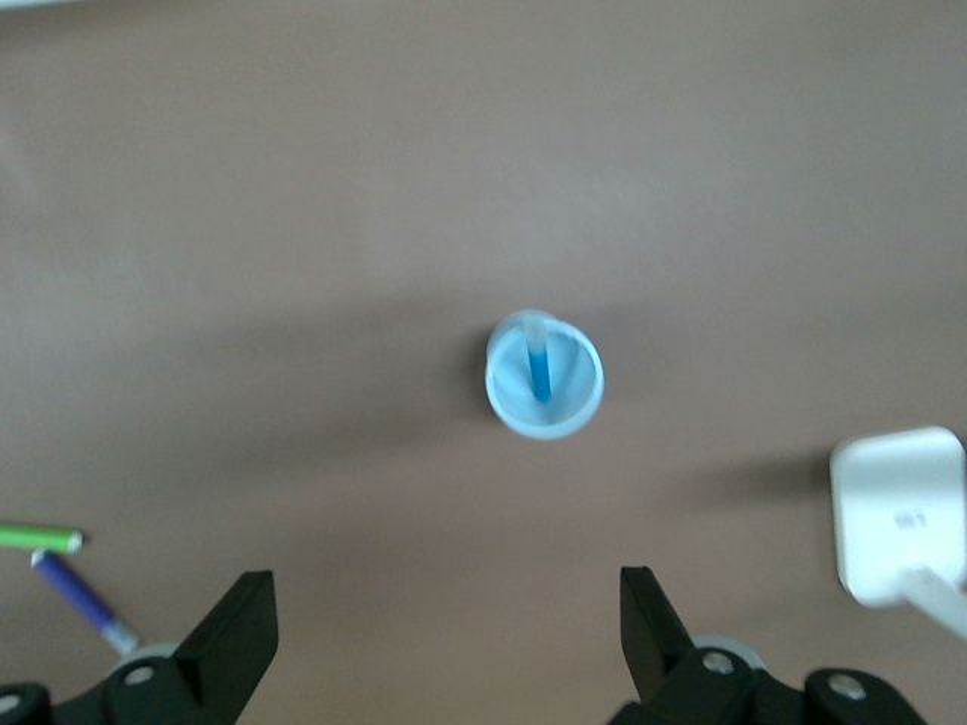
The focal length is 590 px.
the slim bright-blue felt-tip marker at (537, 370) up/down from approach axis (gripper frame) (centimetres)	1.8 up
lateral correction for the slim bright-blue felt-tip marker at (537, 370) (centimetres)	5.5 to the right
end effector advance needed to reach the slim bright-blue felt-tip marker at (537, 370) (centimetres)	32.0
